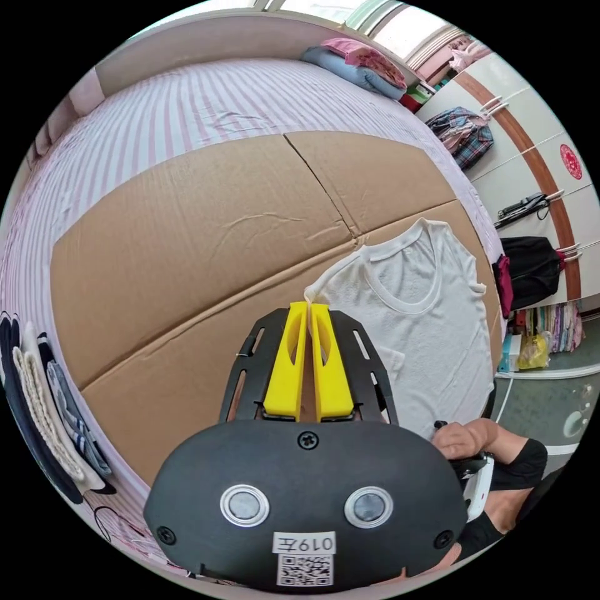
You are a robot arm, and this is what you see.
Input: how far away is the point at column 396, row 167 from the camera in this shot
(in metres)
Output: 0.403 metres.
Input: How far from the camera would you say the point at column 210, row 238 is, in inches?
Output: 9.0 inches.
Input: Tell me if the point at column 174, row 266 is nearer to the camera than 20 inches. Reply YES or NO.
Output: YES.
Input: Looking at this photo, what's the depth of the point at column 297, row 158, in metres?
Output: 0.292 metres.
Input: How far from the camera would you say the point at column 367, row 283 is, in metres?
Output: 0.282 metres.
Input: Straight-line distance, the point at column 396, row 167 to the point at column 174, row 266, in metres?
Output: 0.634 metres.
